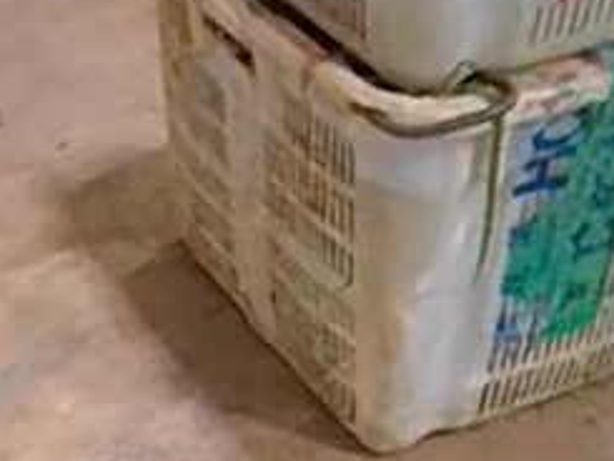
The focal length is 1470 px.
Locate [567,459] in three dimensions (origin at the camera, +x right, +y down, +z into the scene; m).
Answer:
(0.226, 0.199, 1.276)

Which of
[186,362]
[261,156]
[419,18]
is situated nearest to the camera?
[419,18]

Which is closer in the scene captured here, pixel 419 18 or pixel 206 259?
pixel 419 18

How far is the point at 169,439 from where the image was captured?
1.261 metres

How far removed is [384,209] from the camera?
3.574 feet

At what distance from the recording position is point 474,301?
1172mm

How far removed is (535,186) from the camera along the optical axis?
44.01 inches

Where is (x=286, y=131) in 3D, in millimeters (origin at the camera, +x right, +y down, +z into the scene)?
(-16, -78, 1159)

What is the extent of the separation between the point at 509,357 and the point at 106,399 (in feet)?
1.173

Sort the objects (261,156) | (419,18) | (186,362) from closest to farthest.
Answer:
(419,18) < (261,156) < (186,362)

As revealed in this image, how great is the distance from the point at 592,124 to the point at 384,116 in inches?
6.82

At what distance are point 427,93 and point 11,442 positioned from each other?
1.615ft

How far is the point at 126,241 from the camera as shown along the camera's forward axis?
58.79 inches

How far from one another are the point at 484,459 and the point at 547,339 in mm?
118

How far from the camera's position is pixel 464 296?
116.2 cm

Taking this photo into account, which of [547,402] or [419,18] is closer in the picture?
[419,18]

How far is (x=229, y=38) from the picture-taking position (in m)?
1.193

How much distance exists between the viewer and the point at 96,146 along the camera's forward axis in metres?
1.646

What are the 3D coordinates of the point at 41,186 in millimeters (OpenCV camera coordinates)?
(-286, -47, 1577)

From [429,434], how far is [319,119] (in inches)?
12.96

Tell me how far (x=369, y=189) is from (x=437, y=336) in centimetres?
15.4

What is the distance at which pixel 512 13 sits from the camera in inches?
40.98
